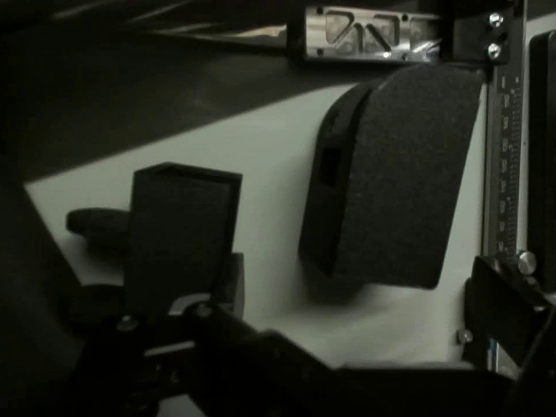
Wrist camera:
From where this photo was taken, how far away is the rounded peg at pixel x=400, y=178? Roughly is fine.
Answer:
15 cm
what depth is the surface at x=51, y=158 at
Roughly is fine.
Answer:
17 cm
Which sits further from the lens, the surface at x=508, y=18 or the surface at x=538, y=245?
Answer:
The surface at x=538, y=245
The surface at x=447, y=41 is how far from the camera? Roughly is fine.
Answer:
18 cm
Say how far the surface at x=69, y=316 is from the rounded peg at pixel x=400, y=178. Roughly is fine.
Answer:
13 cm
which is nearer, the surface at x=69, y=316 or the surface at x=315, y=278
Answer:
The surface at x=69, y=316
